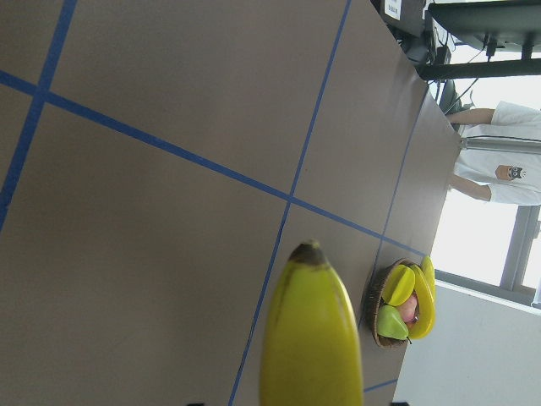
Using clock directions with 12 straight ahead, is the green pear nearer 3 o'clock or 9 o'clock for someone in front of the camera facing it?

9 o'clock.

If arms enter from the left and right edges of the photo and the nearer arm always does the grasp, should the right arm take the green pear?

Yes.

